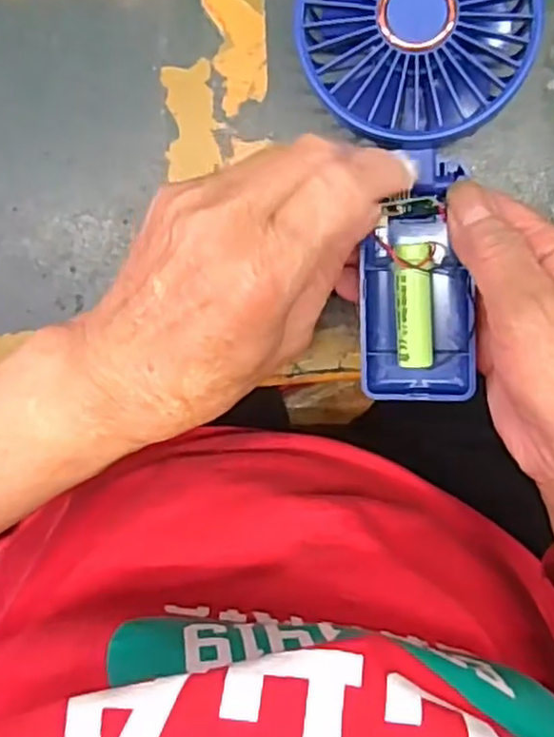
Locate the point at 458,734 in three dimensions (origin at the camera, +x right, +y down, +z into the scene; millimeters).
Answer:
(50, 99, 195)

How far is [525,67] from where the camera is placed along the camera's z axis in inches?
9.30

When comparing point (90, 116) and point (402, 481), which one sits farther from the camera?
point (402, 481)

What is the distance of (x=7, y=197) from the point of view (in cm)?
30.7

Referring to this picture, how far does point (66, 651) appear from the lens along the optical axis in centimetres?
24.9

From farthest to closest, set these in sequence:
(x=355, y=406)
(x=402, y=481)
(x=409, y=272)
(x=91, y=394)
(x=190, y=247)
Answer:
(x=355, y=406) > (x=402, y=481) > (x=409, y=272) > (x=91, y=394) > (x=190, y=247)

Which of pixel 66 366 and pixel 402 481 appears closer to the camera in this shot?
pixel 66 366

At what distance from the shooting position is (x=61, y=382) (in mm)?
247

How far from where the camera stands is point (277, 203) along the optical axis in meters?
0.217

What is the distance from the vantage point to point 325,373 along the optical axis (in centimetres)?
30.9

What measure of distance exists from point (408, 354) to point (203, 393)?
8.6cm

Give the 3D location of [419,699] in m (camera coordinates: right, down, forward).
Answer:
(0.040, 0.091, 0.200)

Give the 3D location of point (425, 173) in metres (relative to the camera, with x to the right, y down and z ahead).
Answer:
(0.057, -0.076, 0.262)

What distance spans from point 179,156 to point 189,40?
4.8 centimetres

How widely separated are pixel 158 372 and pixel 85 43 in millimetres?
154

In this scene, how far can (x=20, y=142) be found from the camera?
303 mm

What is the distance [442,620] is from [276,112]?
22.9cm

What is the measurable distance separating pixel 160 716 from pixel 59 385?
4.31 inches

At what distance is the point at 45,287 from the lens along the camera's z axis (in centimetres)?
31.1

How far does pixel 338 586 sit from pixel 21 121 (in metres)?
0.240

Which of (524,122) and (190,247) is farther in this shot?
(524,122)

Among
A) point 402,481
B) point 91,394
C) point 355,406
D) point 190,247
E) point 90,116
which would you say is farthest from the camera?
point 355,406

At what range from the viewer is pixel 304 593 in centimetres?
29.9
